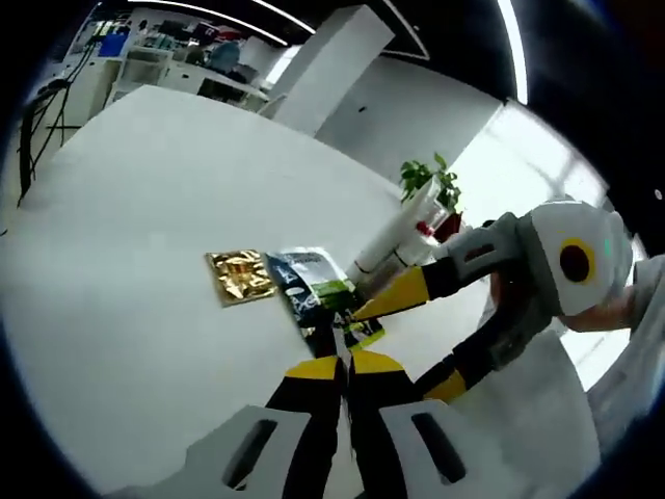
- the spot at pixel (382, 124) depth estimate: 279 centimeters
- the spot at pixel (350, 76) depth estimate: 232 centimeters
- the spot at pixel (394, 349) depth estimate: 27 centimeters
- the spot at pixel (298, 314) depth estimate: 22 centimeters
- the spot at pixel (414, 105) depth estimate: 248 centimeters
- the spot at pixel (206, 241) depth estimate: 21 centimeters
